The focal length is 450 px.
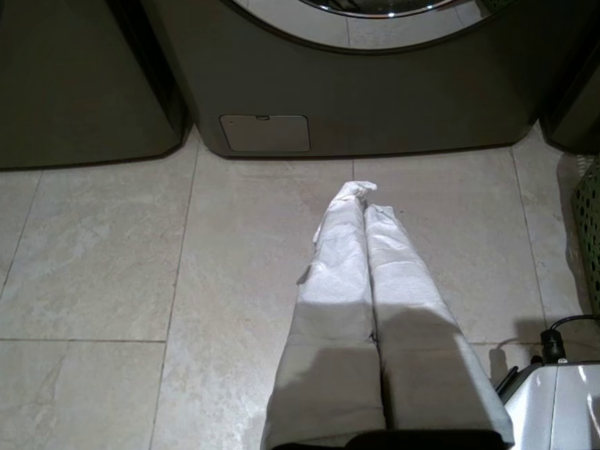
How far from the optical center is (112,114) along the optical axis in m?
0.814

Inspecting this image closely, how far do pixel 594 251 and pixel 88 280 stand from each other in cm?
90.4

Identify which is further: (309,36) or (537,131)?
(537,131)

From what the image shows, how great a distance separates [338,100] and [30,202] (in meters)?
0.653

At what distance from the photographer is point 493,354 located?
0.733 meters

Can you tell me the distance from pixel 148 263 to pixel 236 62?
0.403 m

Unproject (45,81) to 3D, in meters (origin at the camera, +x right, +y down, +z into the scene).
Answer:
(-0.410, -0.231, 0.742)

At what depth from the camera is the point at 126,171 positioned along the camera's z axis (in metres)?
0.946

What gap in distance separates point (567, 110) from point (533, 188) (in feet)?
0.505

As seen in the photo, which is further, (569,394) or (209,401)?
(209,401)

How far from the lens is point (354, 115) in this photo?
2.624 ft

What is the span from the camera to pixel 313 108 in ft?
2.568

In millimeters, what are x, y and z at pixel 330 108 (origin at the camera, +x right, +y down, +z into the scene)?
(54, -202, 782)

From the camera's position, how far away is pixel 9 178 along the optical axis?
3.137 ft

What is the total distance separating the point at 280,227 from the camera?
870mm

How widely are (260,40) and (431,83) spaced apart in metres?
0.284

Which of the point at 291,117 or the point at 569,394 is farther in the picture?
the point at 291,117

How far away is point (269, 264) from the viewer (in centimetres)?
83.5

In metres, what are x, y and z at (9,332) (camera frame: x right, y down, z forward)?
(-0.518, 0.193, 0.812)

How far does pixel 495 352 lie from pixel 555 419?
0.866 ft

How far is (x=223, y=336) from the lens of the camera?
30.71 inches
